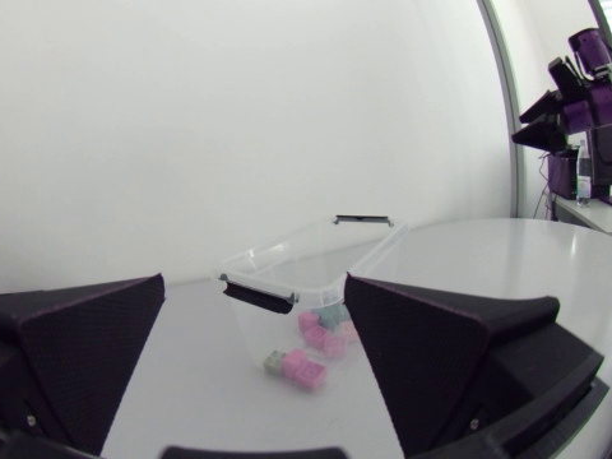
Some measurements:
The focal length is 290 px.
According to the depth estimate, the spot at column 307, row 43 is seventy-four centimetres from the camera.
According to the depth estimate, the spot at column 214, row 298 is sixty-five centimetres from the camera.
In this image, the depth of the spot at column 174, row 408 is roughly thirty-two centimetres.
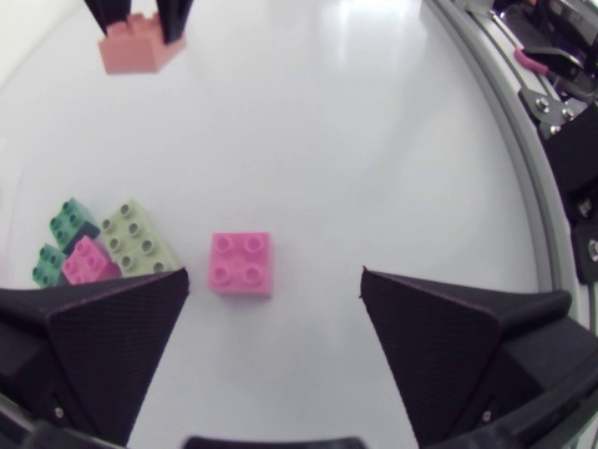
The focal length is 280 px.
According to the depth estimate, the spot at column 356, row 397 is thirteen centimetres from the camera.
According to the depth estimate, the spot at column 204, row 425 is twelve centimetres from the camera.
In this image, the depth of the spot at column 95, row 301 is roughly five centimetres.
